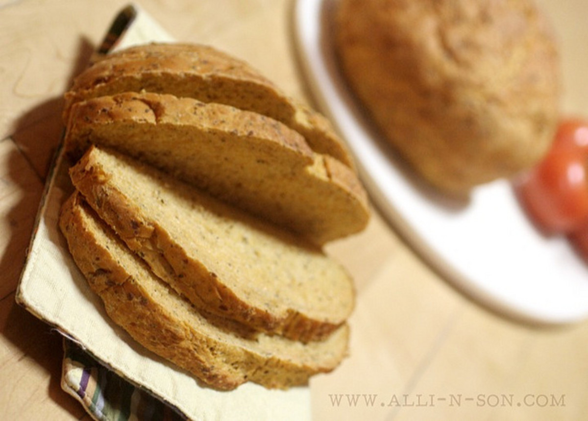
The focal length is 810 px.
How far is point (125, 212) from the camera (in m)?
0.291
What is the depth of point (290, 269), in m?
0.359
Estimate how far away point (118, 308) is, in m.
0.294
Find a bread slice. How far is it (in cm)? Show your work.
Position in the image: (227, 159)
Edges: (74, 105), (368, 210)
Span in pixels = sqrt((368 - 74)**2 + (210 - 105)**2) = 312 px
True span ~ 12.5 cm
Distance = focal length * true span / span in pixels = 810 * 12.5 / 312 = 32.5 cm
